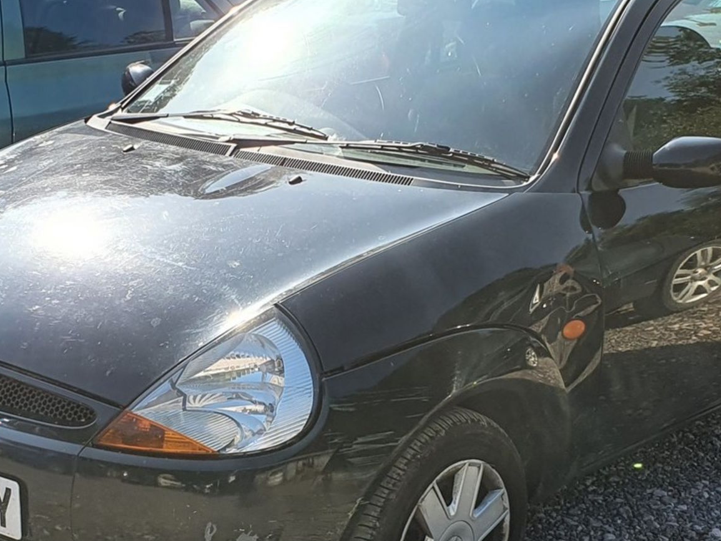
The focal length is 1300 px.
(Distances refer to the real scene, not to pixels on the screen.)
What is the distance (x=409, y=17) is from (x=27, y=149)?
1.14m

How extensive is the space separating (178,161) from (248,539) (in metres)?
1.21

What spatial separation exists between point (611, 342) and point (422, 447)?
73cm

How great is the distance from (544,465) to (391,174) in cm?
82

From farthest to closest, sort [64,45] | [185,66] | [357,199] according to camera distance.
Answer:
[64,45] > [185,66] > [357,199]

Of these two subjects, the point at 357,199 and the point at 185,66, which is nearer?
the point at 357,199

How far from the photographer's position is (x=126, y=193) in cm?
322

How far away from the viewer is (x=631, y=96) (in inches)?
134

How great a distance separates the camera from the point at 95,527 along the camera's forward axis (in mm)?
2582

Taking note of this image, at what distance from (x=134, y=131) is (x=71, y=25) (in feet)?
4.93

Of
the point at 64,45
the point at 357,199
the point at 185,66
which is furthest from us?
the point at 64,45

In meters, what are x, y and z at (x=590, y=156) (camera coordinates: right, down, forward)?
(0.57, -0.28, 3.24)

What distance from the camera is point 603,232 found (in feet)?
10.5

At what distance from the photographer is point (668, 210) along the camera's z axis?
338cm

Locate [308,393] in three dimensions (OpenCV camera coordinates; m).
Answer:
(-0.10, 0.25, 2.59)

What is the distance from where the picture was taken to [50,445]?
2584mm

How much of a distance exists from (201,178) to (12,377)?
0.82 m

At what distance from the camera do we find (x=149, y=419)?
2.56 meters

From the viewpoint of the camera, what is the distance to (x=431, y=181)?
318 centimetres

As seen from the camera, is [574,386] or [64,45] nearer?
[574,386]

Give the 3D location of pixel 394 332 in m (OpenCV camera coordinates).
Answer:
(0.07, 0.13, 2.72)

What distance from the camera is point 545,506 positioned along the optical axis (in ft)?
12.5

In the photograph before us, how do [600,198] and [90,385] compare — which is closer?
[90,385]
